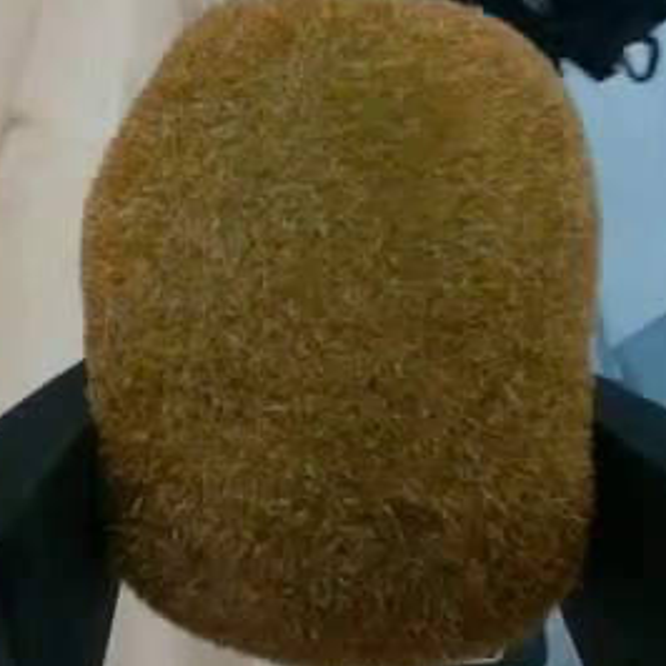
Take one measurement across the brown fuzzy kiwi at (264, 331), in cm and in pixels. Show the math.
True size ≈ 4.6 cm
Edge pixels: (86, 331), (587, 331)
Size in the image = 587 − 86 = 501 px
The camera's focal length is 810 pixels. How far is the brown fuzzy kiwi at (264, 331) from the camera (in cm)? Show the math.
Depth = focal length × true size ÷ size in the image = 810 × 4.6 ÷ 501 = 7.4 cm
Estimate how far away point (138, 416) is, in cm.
7.6
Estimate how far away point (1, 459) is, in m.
0.071
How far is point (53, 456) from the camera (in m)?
0.072
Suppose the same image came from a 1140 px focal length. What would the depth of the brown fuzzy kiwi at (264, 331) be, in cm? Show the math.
Depth = focal length × true size ÷ size in the image = 1140 × 4.6 ÷ 501 = 10.5 cm
